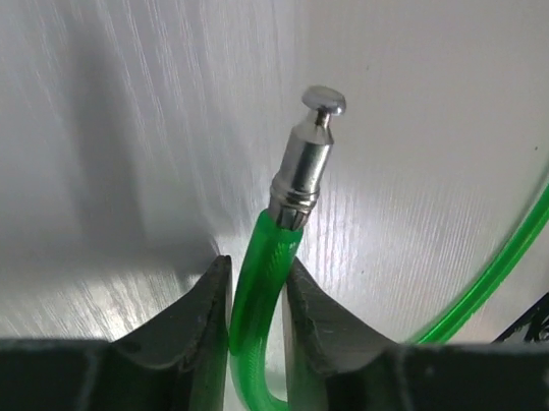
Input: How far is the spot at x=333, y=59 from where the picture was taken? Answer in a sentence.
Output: Relative to the camera, the spot at x=333, y=59 sits at a depth of 0.137 m.
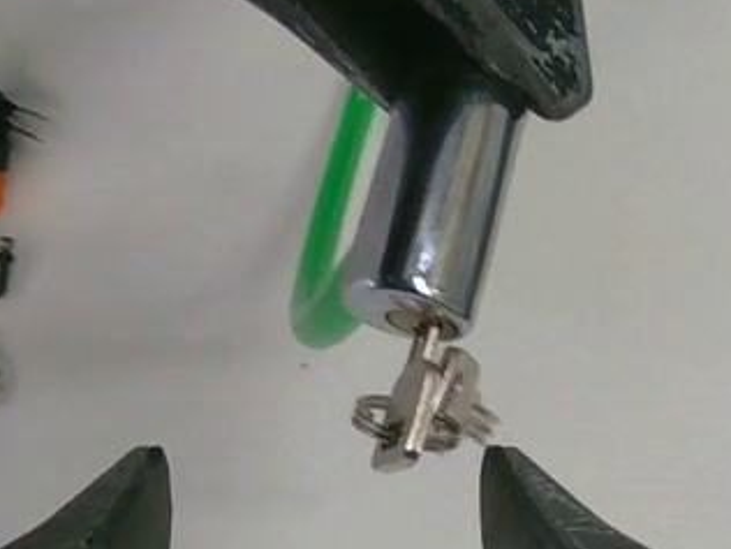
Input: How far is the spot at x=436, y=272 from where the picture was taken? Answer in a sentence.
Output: Relative to the camera, the spot at x=436, y=272 sits at a depth of 0.147 m.
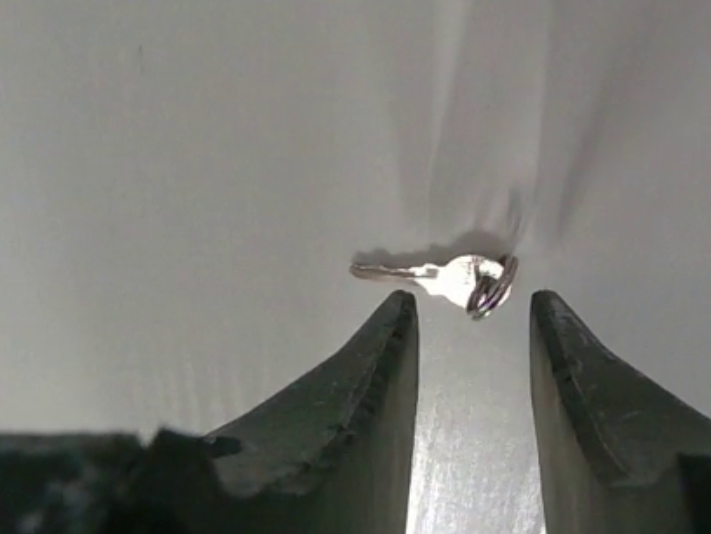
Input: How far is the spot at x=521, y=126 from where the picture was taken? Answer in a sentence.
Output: Relative to the camera, the spot at x=521, y=126 sits at a depth of 0.142 m.
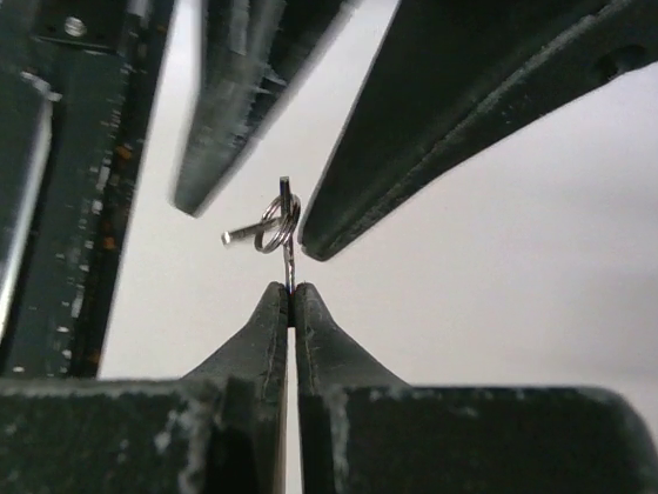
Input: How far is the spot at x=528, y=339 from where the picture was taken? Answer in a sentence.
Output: Relative to the camera, the spot at x=528, y=339 sits at a depth of 0.419 m.
